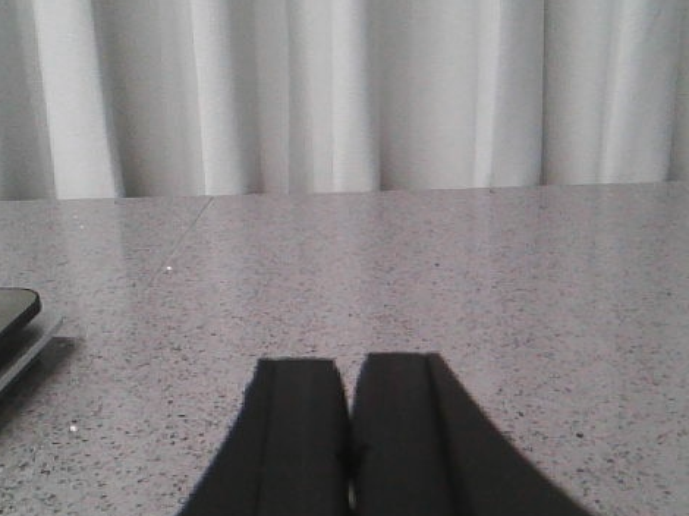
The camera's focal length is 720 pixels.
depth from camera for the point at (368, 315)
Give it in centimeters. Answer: Around 44.4 centimeters.
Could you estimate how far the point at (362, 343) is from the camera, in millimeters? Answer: Roughly 410 millimeters from the viewpoint.
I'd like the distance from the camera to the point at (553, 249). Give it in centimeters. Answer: It's about 53.8 centimeters away.
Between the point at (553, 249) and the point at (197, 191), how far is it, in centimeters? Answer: Close to 36.2 centimeters.
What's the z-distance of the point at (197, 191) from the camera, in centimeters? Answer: Estimated at 72.5 centimeters.
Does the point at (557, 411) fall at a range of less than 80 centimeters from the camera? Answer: yep
